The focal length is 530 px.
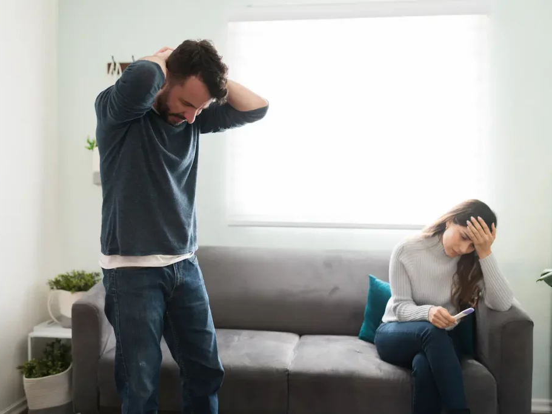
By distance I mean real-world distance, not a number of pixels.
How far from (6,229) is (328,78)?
1.82 m

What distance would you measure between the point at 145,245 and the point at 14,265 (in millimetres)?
1517

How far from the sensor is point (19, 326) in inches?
106

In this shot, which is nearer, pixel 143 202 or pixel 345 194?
pixel 143 202

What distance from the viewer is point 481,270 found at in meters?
2.23

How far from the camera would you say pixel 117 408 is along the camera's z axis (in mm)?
2199

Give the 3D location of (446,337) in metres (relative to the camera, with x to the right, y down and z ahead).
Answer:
(0.65, 0.50, 2.03)

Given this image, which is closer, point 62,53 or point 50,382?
point 50,382

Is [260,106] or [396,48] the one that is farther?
[396,48]

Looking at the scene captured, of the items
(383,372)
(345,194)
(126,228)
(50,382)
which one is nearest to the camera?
(126,228)

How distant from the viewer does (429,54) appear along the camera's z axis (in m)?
2.85

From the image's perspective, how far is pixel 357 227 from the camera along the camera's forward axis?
9.54 ft

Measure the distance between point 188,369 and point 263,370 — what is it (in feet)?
1.68

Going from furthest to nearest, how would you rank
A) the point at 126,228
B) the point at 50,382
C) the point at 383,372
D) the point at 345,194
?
the point at 345,194
the point at 50,382
the point at 383,372
the point at 126,228

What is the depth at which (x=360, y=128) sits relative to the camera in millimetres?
2899

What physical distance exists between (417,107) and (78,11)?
2.01 metres

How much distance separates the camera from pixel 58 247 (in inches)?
122

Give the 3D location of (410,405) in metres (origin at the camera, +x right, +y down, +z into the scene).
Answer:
(0.51, 0.76, 2.04)

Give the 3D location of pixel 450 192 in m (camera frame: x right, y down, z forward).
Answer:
(0.93, -0.08, 2.85)

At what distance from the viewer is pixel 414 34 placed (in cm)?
285

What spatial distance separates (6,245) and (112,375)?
914mm

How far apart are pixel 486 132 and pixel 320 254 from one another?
1094mm

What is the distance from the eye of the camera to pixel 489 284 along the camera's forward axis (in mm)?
2172
